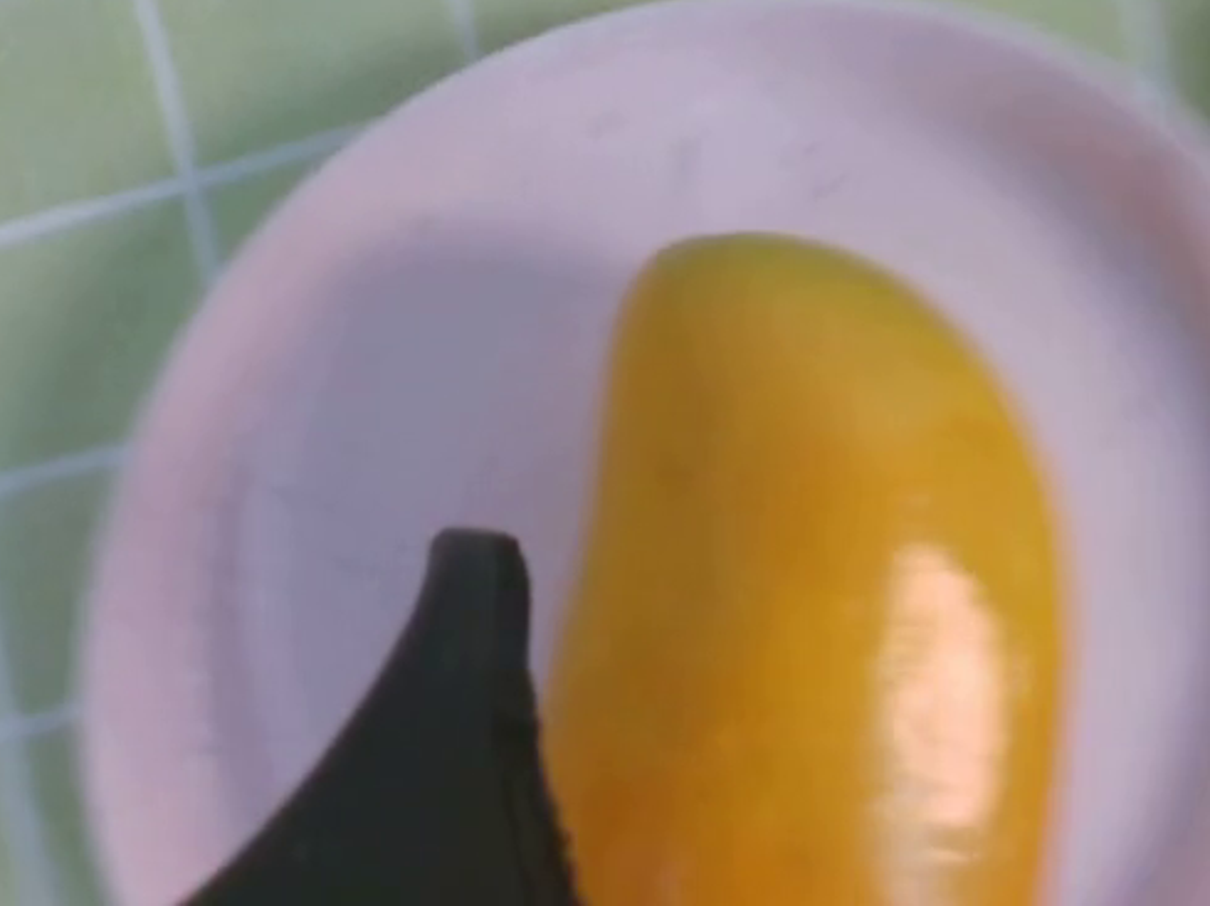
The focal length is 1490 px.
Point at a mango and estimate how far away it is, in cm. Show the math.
Pixel: (806, 689)
Edges: (584, 570), (1060, 570)
Size in the image = 1060 − 584 = 476 px
Physical size ≈ 5.7 cm
Depth = focal length × physical size / size in the image = 1490 × 5.7 / 476 = 17.8 cm
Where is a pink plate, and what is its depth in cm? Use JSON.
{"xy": [383, 381], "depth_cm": 23.4}
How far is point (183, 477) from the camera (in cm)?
23.0
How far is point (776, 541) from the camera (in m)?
0.17
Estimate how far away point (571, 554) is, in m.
0.23
